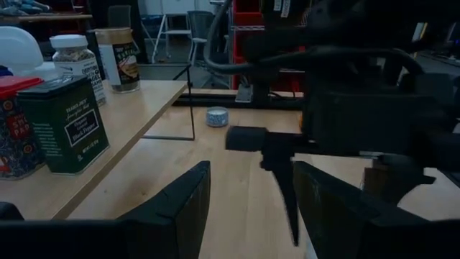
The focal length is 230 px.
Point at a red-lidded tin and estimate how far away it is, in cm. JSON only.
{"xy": [21, 155], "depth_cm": 21.3}
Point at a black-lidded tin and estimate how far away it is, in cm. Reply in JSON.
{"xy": [58, 103], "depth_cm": 19.7}
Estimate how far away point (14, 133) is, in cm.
20.4
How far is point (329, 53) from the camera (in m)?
0.16
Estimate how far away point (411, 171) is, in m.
0.16
